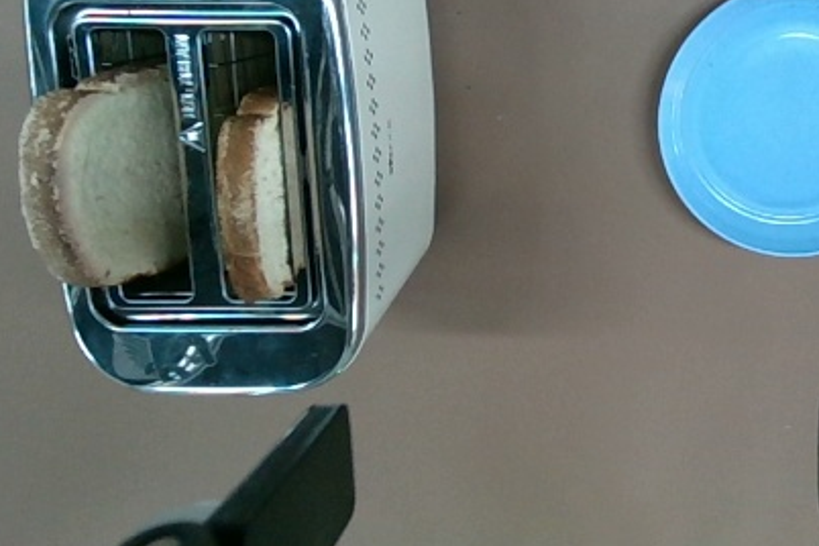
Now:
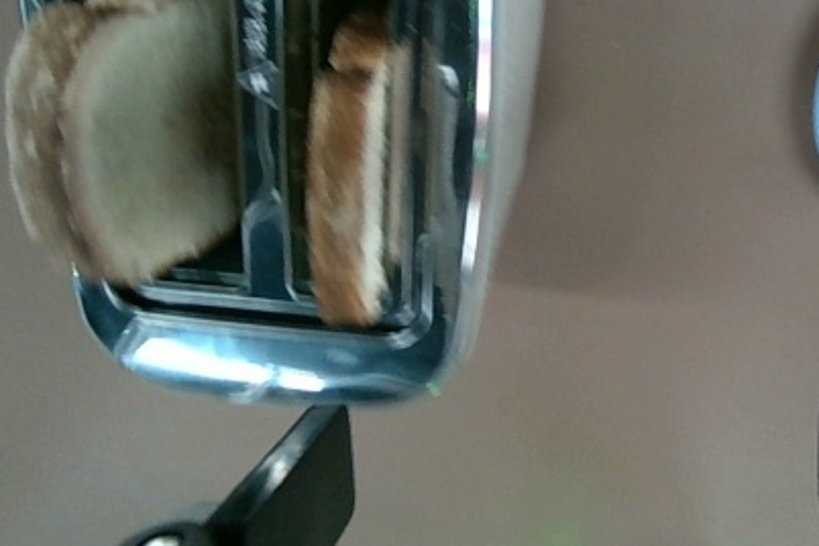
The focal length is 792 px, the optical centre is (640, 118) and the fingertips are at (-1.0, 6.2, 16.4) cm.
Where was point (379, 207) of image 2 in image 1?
[273, 209]
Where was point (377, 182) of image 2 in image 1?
[274, 195]
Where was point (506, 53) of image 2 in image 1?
[376, 107]
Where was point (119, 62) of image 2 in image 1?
[94, 124]
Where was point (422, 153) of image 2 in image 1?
[310, 178]
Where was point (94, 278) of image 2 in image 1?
[81, 291]
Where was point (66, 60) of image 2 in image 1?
[58, 121]
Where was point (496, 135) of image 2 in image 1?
[366, 162]
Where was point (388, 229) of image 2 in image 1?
[290, 236]
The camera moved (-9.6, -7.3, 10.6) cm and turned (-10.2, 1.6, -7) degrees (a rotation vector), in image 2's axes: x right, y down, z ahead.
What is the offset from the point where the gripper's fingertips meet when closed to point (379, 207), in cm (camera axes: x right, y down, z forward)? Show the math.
Match in image 1: (273, 209)
Lens distortion: small
Without the rotation = (273, 209) rotated by (10.2, -1.6, 7) degrees = (246, 21)
Shift in y = 21 - 207 = -186 px
Pixels from centre = 21 - 118 = -97 px
Depth = (focal length × move down - pixels from centre × move ahead) / shift = (792 × (-7.3) - (-97) × 10.6) / (-186) = (-5781.6 - (-1028.2)) / (-186) = -4753.4 / (-186) = 25.6 cm
Right of the camera = (x - centre x) × depth / focal length = (379 - 640) × 25.6 / 792 = -8.4 cm
Down from the camera = (y - centre y) × depth / focal length = (207 - 118) × 25.6 / 792 = 2.9 cm
Offset = (right, down, depth) - fingertips = (-8.4, 2.9, 25.6) - (-1.0, 6.2, 16.4) = (-7.4, -3.3, 9.2) cm
Between the fingers? no
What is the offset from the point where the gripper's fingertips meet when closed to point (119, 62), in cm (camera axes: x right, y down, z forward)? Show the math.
Match in image 1: (94, 124)
Lens distortion: small
Without the rotation = (94, 124) rotated by (10.2, -1.6, 7) degrees = (60, -91)
Shift in y = -91 - 62 = -153 px
Pixels from centre = -91 - 118 = -209 px
Depth = (focal length × move down - pixels from centre × move ahead) / shift = (792 × (-7.3) - (-209) × 10.6) / (-153) = (-5781.6 - (-2215.4)) / (-153) = -3566.2 / (-153) = 23.3 cm
Right of the camera ≈ -15.5 cm
Down from the camera ≈ -1.7 cm
Offset = (right, down, depth) - fingertips = (-15.5, -1.7, 23.3) - (-1.0, 6.2, 16.4) = (-14.5, -7.9, 6.9) cm
Between the fingers? no
